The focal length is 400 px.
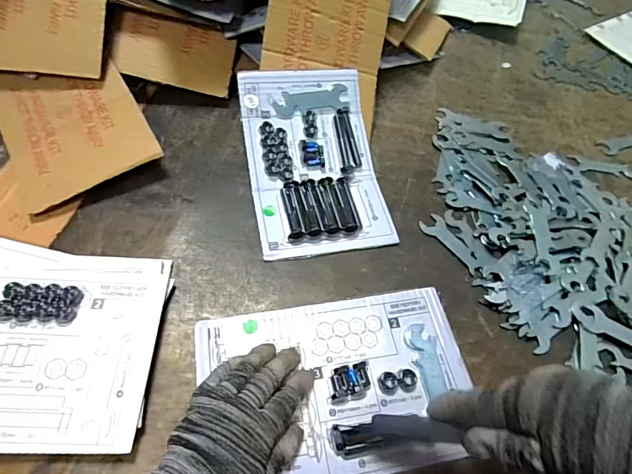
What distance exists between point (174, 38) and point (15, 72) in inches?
7.66

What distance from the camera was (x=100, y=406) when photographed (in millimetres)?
316

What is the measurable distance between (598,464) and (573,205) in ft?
1.142

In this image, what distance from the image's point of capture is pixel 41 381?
32.2 cm

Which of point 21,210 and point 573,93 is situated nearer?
point 21,210

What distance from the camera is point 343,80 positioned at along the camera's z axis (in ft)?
1.663

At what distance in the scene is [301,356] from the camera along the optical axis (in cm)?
36.5

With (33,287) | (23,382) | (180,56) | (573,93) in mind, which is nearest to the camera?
(23,382)

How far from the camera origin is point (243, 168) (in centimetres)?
47.8

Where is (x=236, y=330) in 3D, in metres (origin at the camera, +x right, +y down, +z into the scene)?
(-0.074, 0.087, 0.373)

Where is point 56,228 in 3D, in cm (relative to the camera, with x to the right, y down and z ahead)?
(-27.2, -0.8, 41.7)

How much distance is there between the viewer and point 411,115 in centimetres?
57.0

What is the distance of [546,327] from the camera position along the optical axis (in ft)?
1.320

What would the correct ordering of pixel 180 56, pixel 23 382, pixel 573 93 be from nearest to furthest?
pixel 23 382 → pixel 180 56 → pixel 573 93

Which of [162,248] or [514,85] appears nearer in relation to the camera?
[162,248]

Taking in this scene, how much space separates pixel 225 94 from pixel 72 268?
0.287 m

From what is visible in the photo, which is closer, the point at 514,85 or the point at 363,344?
the point at 363,344

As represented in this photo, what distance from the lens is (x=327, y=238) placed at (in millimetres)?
440

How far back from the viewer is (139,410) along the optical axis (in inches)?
12.54

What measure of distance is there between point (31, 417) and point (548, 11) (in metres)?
0.975

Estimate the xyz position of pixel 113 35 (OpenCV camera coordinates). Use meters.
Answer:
(-0.252, -0.251, 0.498)

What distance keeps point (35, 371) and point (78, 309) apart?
5.7 centimetres

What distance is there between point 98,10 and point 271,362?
447mm
